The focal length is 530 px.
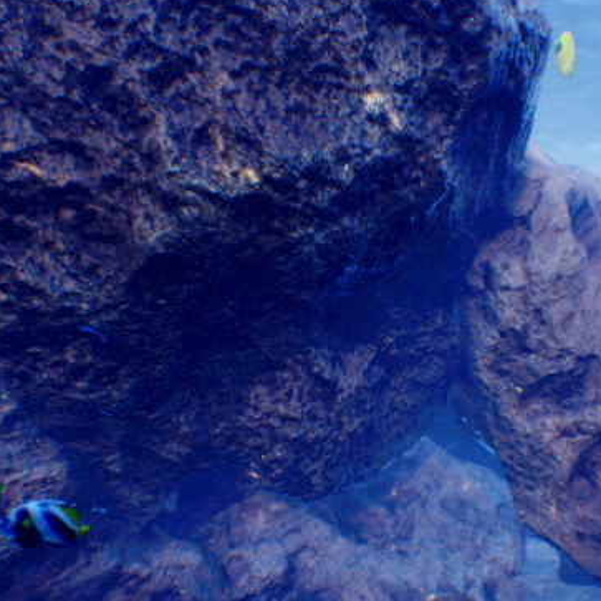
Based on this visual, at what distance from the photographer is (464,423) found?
6.59m

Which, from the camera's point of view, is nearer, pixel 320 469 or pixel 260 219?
pixel 260 219

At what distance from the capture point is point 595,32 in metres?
17.0

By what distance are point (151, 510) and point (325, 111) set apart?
3946 millimetres

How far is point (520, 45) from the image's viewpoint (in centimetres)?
384

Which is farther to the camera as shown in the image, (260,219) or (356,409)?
(356,409)

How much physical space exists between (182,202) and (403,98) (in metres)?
1.63

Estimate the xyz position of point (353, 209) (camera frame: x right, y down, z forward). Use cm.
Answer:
(40, -63, 384)

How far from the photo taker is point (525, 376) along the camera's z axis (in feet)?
16.9

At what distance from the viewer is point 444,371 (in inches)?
238

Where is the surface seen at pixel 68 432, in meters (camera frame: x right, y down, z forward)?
(-1.84, 1.10, 4.49)

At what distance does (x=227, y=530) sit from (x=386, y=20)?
5.18m

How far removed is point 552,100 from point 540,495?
2341 cm

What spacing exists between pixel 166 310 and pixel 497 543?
5.22 metres

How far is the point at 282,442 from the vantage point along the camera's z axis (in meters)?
4.96

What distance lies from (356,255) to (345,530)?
392 centimetres

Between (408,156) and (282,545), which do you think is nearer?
(408,156)

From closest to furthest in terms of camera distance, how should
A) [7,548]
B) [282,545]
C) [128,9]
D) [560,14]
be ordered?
[128,9] → [7,548] → [282,545] → [560,14]

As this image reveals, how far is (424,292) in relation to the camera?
5399mm

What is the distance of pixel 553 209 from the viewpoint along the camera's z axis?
16.8 ft

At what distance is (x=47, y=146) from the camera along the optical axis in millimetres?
3377

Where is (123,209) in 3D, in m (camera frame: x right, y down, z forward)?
(-1.05, -0.53, 3.46)

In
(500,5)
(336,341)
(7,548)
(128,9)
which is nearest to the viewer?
(128,9)
